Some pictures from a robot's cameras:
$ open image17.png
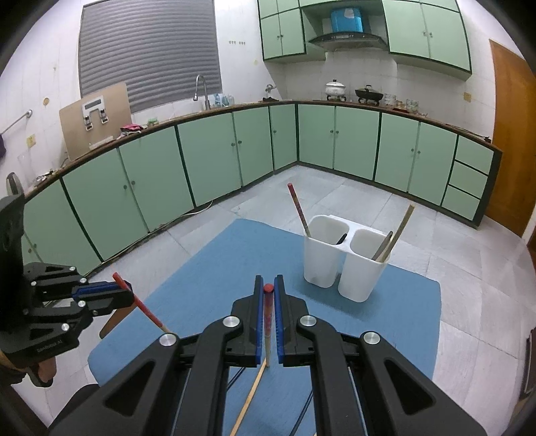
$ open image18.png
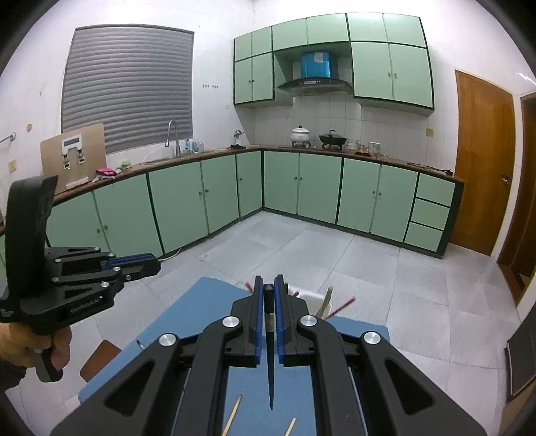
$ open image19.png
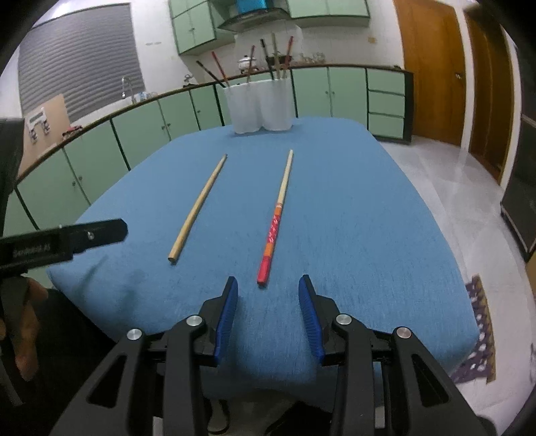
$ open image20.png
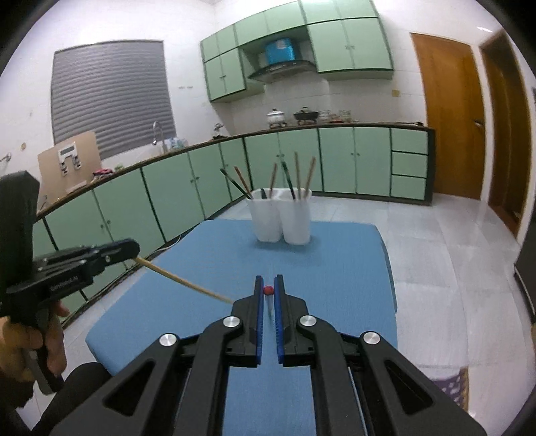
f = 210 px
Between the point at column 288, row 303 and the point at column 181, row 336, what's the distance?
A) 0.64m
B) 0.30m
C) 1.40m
B)
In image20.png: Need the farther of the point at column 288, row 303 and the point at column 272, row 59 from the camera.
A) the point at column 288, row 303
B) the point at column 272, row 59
B)
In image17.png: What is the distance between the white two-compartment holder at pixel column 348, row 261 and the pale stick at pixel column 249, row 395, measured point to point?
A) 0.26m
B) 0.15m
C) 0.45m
A)
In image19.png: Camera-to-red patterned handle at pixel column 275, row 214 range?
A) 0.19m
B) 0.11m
A)
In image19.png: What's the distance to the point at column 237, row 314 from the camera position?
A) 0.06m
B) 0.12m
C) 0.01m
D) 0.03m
B)
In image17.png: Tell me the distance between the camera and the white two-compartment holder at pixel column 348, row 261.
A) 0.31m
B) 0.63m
A)
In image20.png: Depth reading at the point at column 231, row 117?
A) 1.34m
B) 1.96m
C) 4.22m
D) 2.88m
D)
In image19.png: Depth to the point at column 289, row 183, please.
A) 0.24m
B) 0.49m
A)
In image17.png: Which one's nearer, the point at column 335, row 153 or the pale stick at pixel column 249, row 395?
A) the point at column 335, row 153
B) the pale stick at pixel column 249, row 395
B)
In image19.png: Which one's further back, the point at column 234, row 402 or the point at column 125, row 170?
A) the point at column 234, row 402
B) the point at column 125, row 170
B)
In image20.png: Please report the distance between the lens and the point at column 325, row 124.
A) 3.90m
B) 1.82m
B)
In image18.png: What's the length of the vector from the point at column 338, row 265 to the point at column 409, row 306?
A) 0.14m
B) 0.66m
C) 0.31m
B)
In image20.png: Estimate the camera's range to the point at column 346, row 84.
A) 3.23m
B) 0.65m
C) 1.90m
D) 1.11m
C)
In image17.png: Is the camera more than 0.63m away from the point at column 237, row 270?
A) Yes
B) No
B)
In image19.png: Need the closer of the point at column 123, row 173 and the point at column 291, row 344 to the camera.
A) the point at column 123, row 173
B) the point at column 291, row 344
B)
